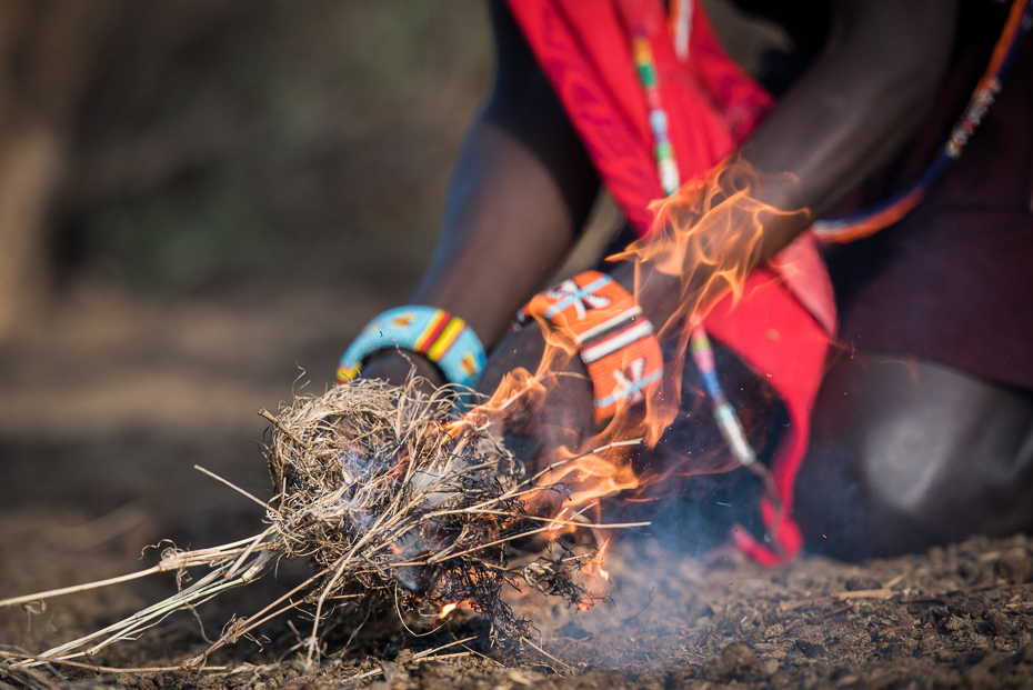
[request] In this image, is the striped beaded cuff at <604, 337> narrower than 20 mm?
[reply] No
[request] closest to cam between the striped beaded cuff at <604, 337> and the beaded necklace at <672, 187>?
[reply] The striped beaded cuff
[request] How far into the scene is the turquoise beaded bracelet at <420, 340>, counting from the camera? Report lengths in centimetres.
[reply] 59.5 cm
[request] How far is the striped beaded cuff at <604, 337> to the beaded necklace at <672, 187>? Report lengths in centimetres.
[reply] 14.2 cm
